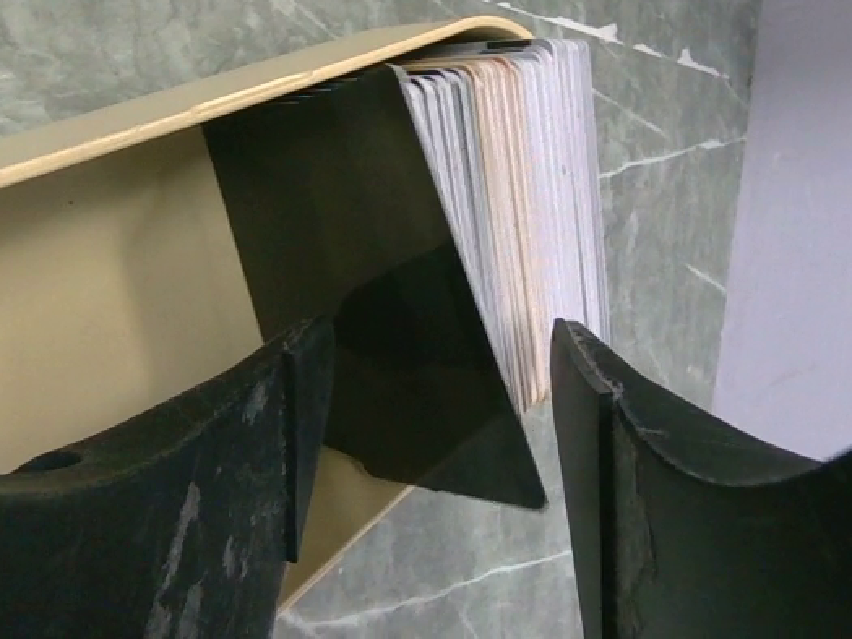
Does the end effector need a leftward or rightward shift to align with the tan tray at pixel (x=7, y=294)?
Left.

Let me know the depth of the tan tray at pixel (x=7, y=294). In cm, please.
That's 13.3 cm.

